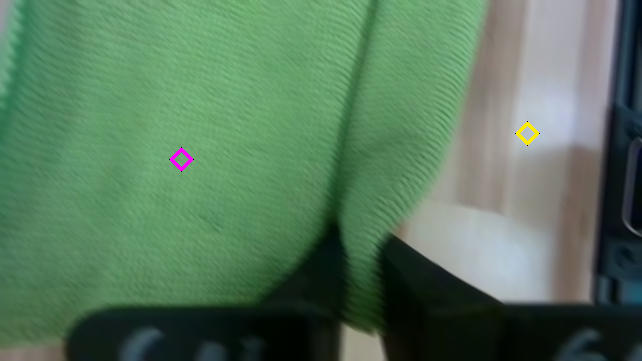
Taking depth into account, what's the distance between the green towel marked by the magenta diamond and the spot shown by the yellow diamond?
5.5 inches

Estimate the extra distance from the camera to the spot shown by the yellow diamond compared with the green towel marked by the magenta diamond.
1.7 inches

